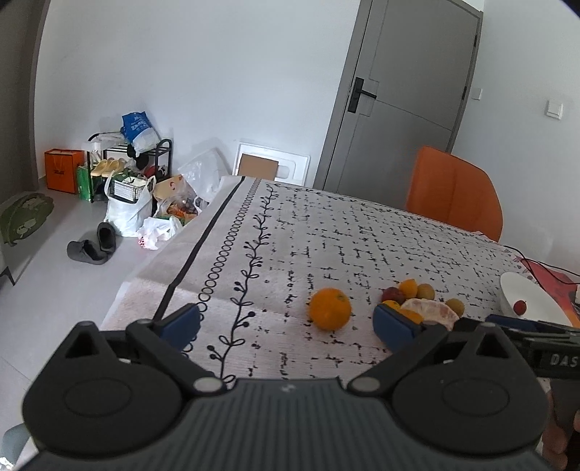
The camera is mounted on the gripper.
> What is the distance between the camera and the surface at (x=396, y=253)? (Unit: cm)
38cm
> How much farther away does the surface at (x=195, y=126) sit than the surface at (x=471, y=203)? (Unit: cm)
79cm
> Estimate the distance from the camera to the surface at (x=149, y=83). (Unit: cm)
142cm
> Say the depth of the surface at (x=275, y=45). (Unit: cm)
132cm
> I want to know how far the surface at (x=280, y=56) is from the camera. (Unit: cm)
136cm
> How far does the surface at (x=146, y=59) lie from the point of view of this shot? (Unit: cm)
132cm
